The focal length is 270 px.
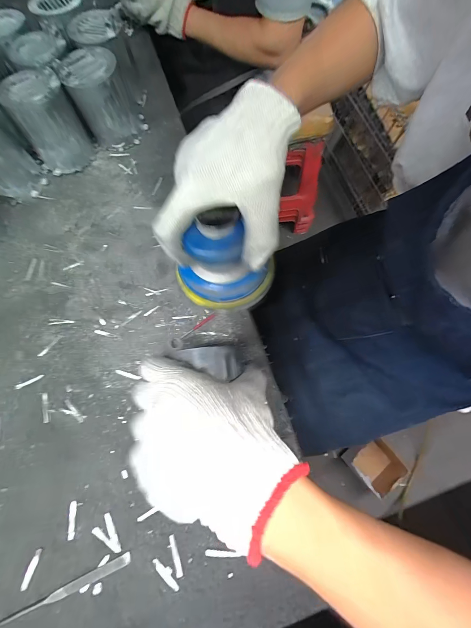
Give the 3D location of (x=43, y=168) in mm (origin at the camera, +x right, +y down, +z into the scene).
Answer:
(-339, -259, 460)

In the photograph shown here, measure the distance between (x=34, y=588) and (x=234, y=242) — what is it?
0.41m

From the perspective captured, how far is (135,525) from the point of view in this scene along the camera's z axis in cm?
32.4

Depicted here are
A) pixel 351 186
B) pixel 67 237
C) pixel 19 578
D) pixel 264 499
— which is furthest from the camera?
pixel 351 186

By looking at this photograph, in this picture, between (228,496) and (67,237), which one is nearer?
(228,496)

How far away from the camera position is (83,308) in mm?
395

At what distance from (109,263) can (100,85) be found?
0.863 ft

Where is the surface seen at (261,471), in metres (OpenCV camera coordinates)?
(0.016, 0.096, 0.178)

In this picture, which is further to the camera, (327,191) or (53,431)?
(327,191)

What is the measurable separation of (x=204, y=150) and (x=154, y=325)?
0.24 metres

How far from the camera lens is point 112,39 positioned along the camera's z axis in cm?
40.3

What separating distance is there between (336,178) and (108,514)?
4.666ft

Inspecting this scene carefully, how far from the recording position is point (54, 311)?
15.54 inches

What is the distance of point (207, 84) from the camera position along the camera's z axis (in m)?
0.63

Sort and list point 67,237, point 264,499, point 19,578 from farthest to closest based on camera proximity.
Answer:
1. point 67,237
2. point 19,578
3. point 264,499

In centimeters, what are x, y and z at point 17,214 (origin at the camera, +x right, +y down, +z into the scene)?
(-36.9, -17.2, 44.7)

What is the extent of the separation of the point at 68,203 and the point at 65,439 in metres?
0.36

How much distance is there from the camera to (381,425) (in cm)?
43.6

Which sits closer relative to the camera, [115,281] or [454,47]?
[454,47]

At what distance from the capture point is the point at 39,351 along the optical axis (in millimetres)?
380

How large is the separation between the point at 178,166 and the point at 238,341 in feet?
0.74

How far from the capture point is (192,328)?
0.38m

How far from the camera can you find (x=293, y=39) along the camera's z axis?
500 millimetres
